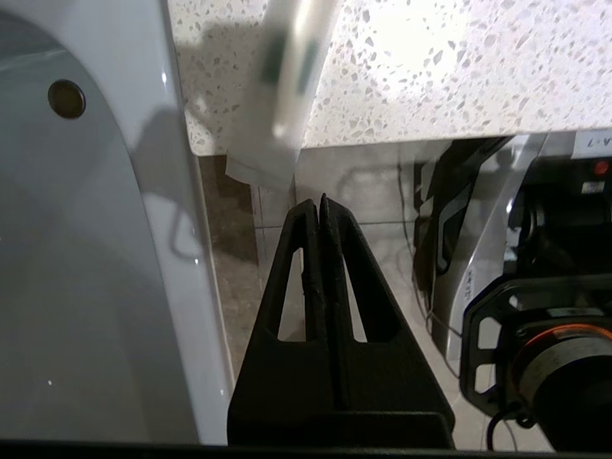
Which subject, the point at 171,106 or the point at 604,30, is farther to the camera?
the point at 171,106

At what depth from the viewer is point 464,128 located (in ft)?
0.773

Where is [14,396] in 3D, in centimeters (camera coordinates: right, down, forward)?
(-83.6, 47.8, 113.4)

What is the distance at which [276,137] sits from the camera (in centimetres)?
23.8

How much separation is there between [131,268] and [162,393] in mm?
392

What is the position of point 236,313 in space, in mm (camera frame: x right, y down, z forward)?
(-99, 121, 593)

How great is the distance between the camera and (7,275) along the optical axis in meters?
0.996

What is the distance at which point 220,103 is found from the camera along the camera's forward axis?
0.237m

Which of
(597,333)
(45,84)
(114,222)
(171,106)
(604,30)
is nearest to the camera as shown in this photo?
(604,30)

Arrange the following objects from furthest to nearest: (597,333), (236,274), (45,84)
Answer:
(45,84) → (236,274) → (597,333)

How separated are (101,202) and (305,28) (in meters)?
0.837

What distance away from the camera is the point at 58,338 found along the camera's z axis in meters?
1.073

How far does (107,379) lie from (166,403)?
176 mm

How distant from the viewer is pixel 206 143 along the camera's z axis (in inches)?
9.69

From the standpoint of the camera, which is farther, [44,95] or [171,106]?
[44,95]

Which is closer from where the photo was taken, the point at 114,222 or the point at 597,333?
the point at 597,333

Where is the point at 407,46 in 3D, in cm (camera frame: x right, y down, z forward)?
(5.3, -9.6, 22.1)

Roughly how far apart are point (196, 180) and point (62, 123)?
0.547 m

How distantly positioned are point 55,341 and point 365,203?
92.5cm

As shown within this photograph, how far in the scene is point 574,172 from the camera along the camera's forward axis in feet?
2.926

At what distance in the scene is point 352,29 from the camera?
220mm

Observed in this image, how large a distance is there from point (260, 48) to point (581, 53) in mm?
166

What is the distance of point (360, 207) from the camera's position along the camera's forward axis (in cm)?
116.4
